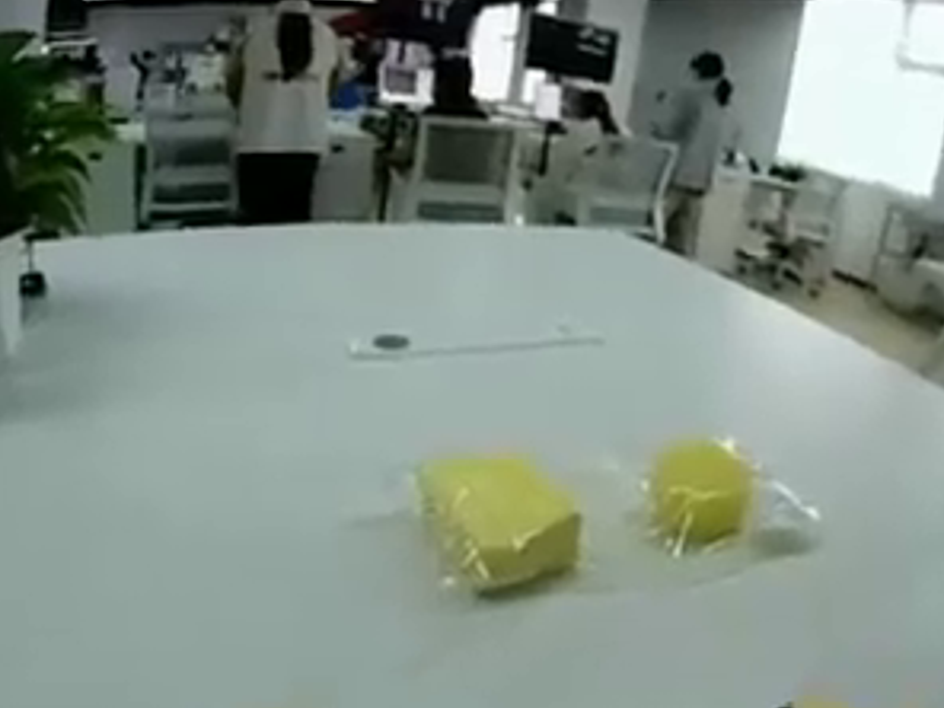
Side to side, the width of the yellow silicone block @ column 502, row 521 is about 8 centimetres.
